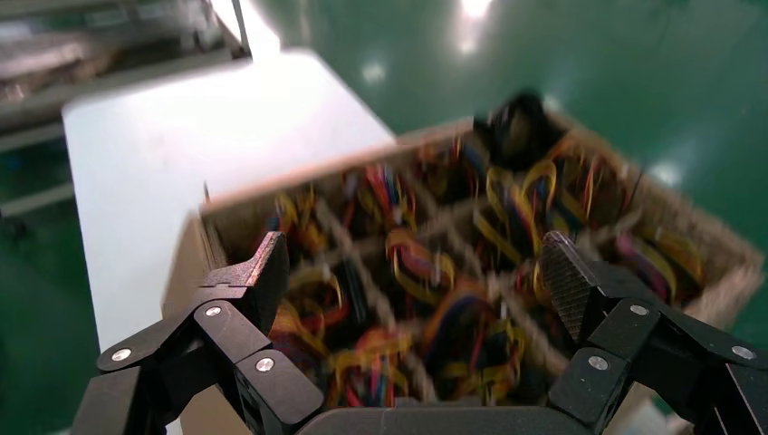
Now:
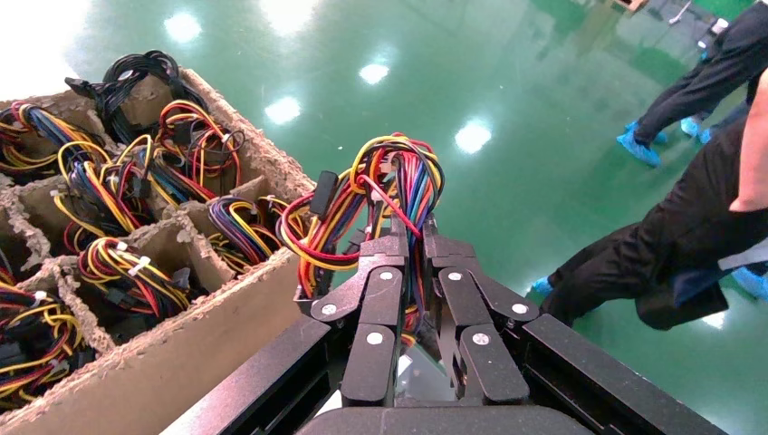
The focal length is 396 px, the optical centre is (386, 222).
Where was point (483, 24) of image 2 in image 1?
[693, 35]
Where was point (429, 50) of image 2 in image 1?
[628, 70]
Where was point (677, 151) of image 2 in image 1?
out of view
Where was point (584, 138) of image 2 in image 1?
out of view
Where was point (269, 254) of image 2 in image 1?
[673, 285]
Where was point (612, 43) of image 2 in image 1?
out of view
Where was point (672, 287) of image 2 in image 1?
out of view
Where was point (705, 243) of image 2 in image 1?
out of view
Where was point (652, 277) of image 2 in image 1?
out of view
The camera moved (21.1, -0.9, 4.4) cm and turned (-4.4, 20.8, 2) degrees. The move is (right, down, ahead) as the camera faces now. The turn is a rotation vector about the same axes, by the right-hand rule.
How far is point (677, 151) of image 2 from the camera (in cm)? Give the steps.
In image 1: out of view, so can't triangulate
Depth ≈ 258.1 cm
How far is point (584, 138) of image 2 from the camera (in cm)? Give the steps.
In image 1: out of view, so can't triangulate
Depth ≈ 237.4 cm
